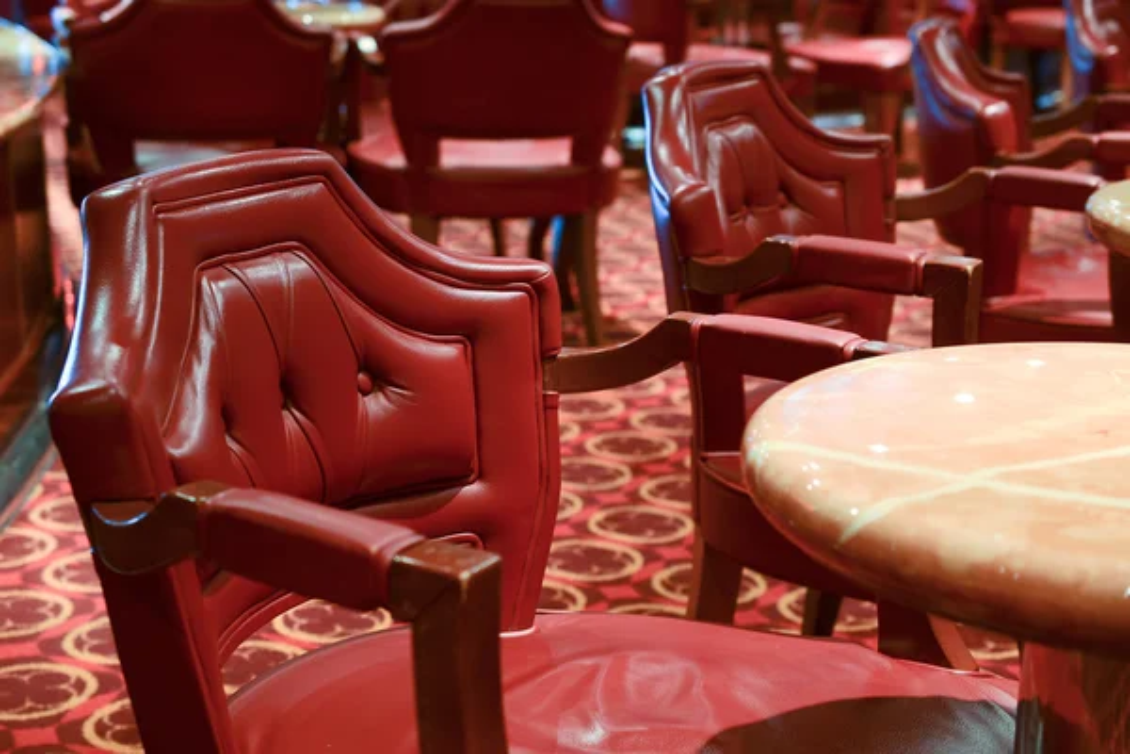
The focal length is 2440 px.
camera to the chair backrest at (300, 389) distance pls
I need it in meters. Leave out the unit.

2.69

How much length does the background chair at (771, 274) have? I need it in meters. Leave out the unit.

0.79

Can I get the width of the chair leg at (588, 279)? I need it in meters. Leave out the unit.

0.05

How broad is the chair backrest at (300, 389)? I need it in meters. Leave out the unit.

0.54

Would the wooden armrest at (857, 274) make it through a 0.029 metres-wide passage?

No.

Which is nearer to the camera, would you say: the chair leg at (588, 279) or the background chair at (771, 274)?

background chair

